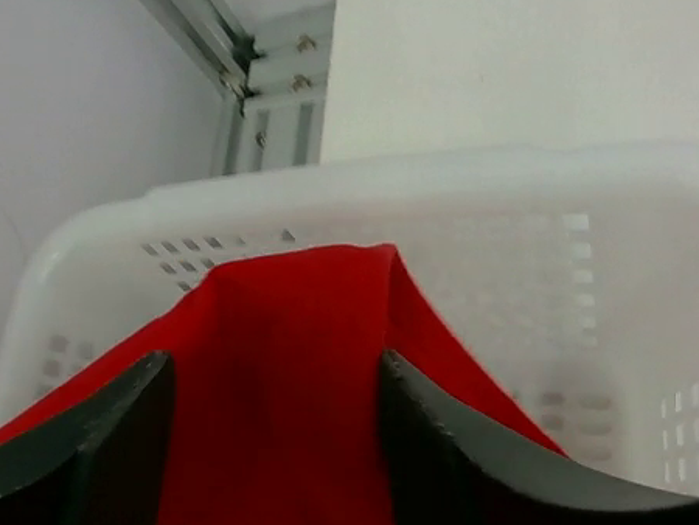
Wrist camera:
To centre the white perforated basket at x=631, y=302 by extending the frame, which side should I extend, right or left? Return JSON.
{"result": "right"}
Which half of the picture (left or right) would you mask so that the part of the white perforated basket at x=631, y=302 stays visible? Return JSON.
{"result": "left"}
